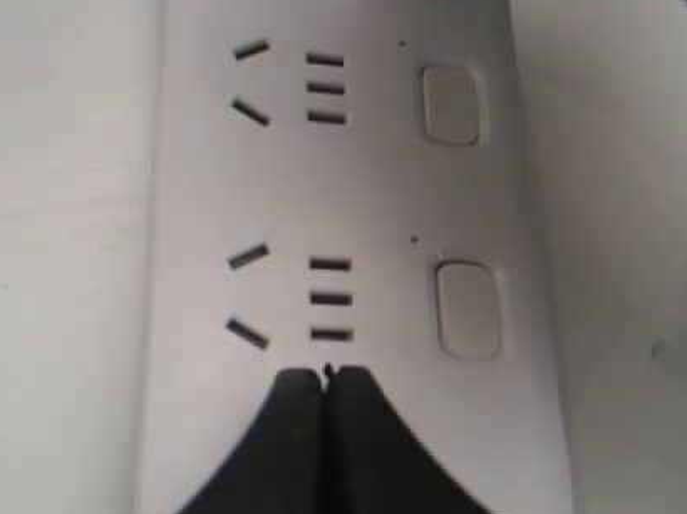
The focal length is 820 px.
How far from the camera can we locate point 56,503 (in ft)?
0.455

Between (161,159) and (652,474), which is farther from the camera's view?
(652,474)

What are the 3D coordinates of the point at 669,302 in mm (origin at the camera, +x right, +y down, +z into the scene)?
(72, 10, 186)

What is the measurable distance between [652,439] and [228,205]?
0.099 metres

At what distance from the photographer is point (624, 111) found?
202mm

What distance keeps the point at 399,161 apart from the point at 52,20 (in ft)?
0.260

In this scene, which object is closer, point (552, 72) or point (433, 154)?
point (433, 154)

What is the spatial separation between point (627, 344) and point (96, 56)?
0.418 ft

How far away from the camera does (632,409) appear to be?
17.4 centimetres

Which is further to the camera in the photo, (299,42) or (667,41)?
(667,41)

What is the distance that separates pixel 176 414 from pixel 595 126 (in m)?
0.123

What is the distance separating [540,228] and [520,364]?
0.152ft

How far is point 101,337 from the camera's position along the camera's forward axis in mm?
150

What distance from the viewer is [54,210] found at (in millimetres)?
156

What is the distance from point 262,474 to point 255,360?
50 mm

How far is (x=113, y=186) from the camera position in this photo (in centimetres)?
16.1

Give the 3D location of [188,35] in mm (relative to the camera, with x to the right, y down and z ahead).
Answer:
(-30, -42, 157)

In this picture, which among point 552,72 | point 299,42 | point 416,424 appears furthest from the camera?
point 552,72

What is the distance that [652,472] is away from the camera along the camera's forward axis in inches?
6.68

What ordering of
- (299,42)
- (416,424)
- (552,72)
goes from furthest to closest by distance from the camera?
(552,72), (299,42), (416,424)

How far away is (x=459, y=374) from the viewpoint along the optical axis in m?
0.142

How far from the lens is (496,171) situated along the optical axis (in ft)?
0.520

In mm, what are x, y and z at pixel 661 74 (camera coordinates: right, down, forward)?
(79, -46, 209)
